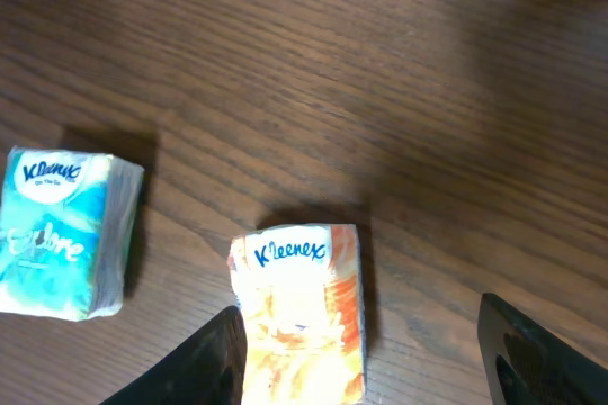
Q: Left or right of the gripper: the packet @ 64,226?
A. left B. right
A: A.
Q: Ignoring left-right and up-down, how far ahead of the fingers along the gripper's axis is the packet @ 64,226?
A. 6.3 centimetres B. 3.6 centimetres
A: A.
